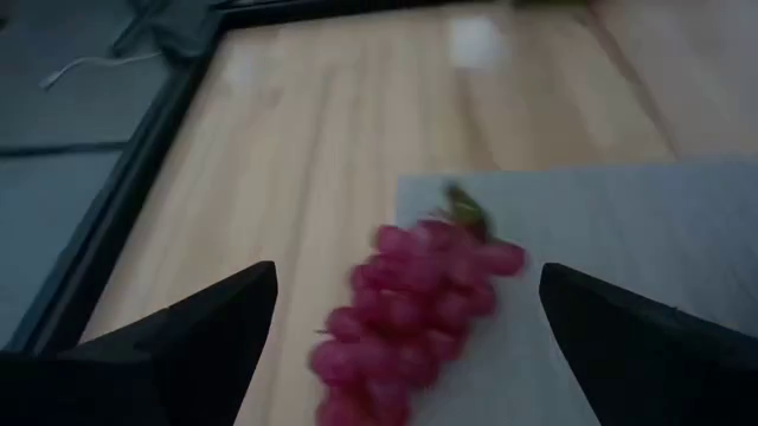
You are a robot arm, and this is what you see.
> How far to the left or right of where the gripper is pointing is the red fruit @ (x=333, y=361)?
0.033 m to the left
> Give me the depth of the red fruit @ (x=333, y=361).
0.177 m
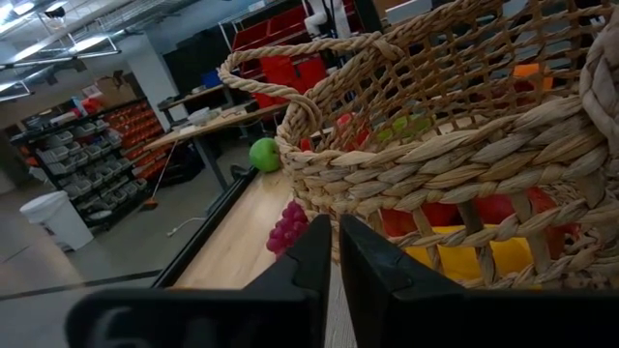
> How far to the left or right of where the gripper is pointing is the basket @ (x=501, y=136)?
0.057 m to the right
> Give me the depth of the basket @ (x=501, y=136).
0.111 m
